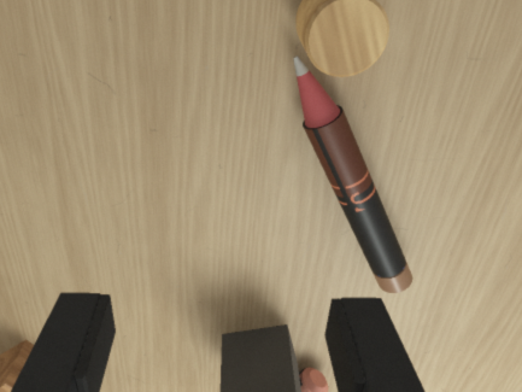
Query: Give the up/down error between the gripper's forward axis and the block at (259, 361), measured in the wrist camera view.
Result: down by 11.6 cm
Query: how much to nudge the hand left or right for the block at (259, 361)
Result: right by 1.9 cm
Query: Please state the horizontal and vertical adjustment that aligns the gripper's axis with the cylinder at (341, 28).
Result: right by 3.6 cm, then up by 5.1 cm
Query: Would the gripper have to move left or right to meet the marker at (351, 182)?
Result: right
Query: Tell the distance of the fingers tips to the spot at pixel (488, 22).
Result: 14.0 cm
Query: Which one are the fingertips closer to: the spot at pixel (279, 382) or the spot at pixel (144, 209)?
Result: the spot at pixel (144, 209)
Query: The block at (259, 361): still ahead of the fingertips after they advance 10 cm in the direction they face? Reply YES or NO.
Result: NO
